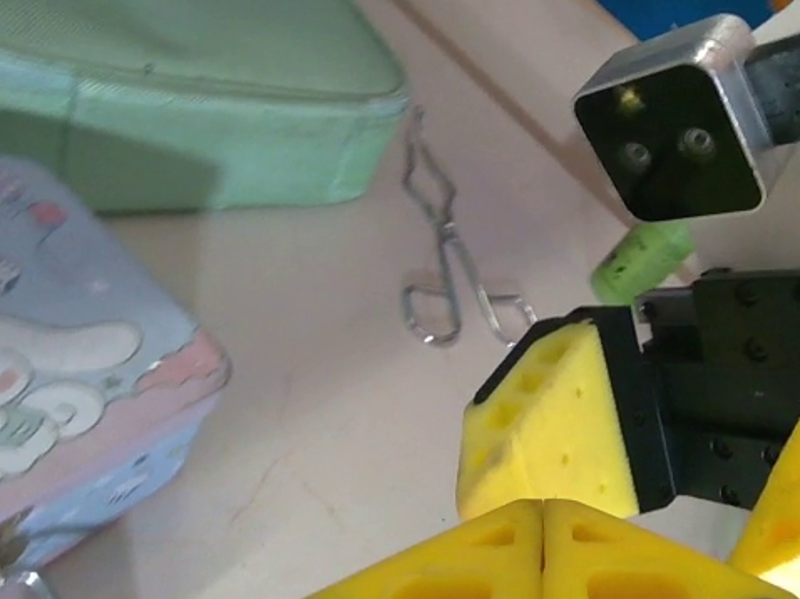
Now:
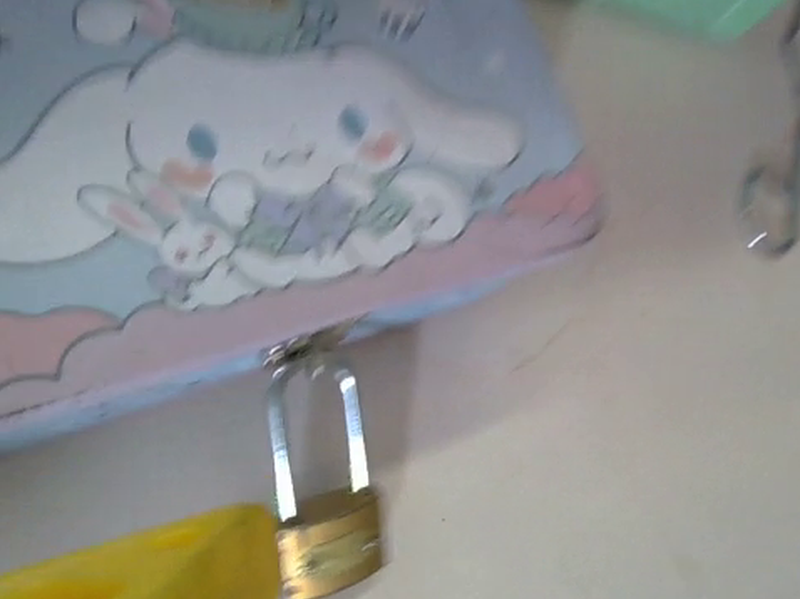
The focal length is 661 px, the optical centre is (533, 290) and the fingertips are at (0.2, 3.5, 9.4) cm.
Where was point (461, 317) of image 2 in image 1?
[163, 498]
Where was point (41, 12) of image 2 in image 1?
out of view
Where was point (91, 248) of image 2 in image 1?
out of view
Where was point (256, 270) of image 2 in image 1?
out of view
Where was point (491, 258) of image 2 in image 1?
[134, 428]
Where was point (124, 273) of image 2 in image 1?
out of view
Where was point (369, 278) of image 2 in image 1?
[14, 481]
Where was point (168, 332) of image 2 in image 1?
out of view
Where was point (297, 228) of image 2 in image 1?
out of view
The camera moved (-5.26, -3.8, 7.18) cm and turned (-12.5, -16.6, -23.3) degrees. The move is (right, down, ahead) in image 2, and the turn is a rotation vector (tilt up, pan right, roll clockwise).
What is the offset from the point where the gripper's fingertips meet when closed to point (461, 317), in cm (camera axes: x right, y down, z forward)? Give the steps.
In image 1: (163, 498)
Lens distortion: small
With the camera's turn undone = (163, 498) rotated by (12.5, 16.6, 23.3) degrees = (369, 231)
Disparity in x = 369 - 461 = -92 px
Pixels from centre = 369 - 533 = -164 px
Depth = (focal length * move right - pixels from centre * move ahead) / disparity = (661 * (-5.26) - (-164) * 7.18) / (-92) = (-3476.86 - (-1177.52)) / (-92) = -2299.34 / (-92) = 25.0 cm
Right of the camera = (x - centre x) * depth / focal length = (461 - 533) * 25.0 / 661 = -2.7 cm
Down from the camera = (y - centre y) * depth / focal length = (317 - 290) * 25.0 / 661 = 1.0 cm
Offset = (right, down, depth) - fingertips = (-2.7, 1.0, 25.0) - (0.2, 3.5, 9.4) = (-2.9, -2.5, 15.6) cm
Between the fingers? no
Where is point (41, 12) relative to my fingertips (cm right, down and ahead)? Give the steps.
In image 1: out of view, so can't triangulate
Estimated depth ~ 13.3 cm
Right of the camera ~ -10.1 cm
Down from the camera ~ -5.7 cm
Offset = (right, down, depth) - fingertips = (-10.1, -5.7, 13.3) - (0.2, 3.5, 9.4) = (-10.3, -9.2, 3.9) cm
Between the fingers? no
